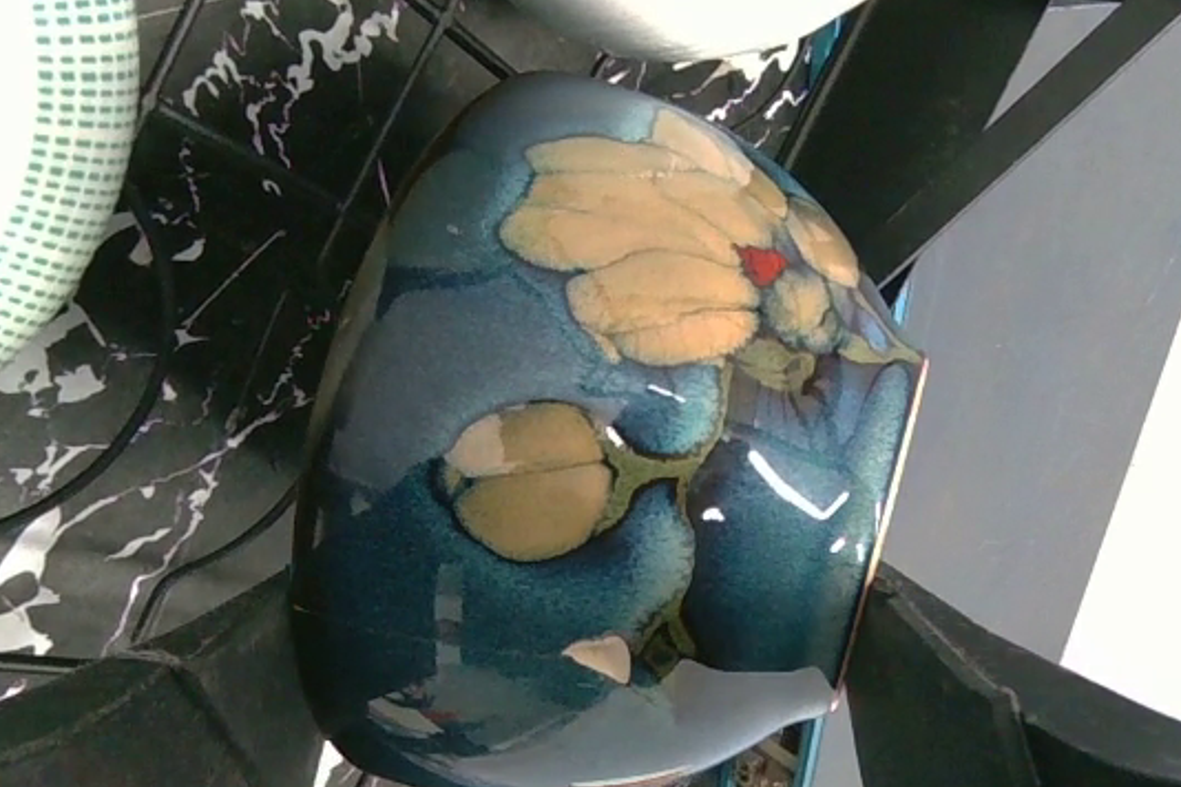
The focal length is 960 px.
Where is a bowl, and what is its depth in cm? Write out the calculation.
Pixel: (622, 381)
Opposite edges: (322, 385), (883, 532)
Span in pixels = sqrt((883 - 322)^2 + (532 - 385)^2) = 580 px
True span ≈ 7.2 cm
Depth = focal length * true span / span in pixels = 960 * 7.2 / 580 = 11.9 cm
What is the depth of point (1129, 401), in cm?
48.1
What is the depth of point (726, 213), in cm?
12.5
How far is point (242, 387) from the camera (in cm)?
19.0
